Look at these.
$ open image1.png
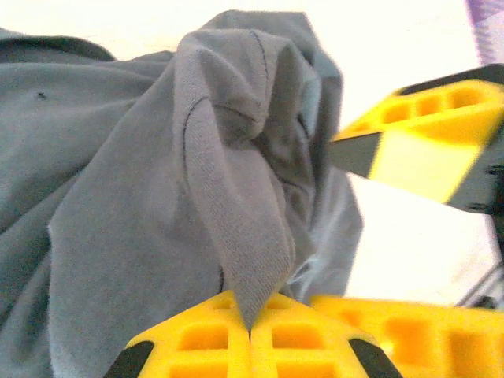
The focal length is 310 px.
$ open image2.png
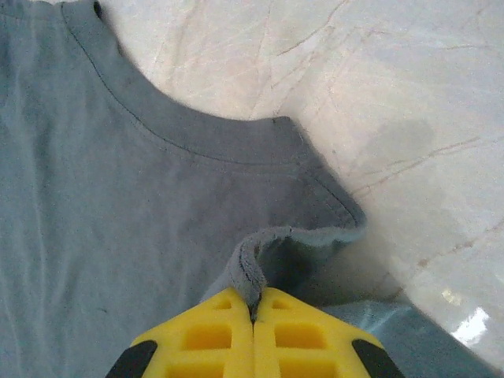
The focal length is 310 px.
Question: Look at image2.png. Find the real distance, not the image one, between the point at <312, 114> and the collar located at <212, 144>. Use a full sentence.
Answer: The vector from the point at <312, 114> to the collar located at <212, 144> has a length of 6.2 centimetres.

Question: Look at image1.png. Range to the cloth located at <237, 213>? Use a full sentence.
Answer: Relative to the camera, the cloth located at <237, 213> sits at a depth of 8.3 centimetres.

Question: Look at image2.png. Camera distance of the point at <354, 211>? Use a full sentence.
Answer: Seen from the camera, the point at <354, 211> lies at a depth of 15.8 centimetres.

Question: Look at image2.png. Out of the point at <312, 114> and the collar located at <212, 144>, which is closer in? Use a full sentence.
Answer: Depth-wise, of the point at <312, 114> and the collar located at <212, 144>, the nearer is the point at <312, 114>.

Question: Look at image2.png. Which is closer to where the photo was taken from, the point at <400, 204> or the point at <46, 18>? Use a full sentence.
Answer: Of the point at <400, 204> and the point at <46, 18>, the one in front from the camera's view is the point at <400, 204>.

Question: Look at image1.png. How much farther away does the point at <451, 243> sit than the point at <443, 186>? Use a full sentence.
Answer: Measured from the camera, the point at <451, 243> sits behind the point at <443, 186> by 25.6 centimetres.

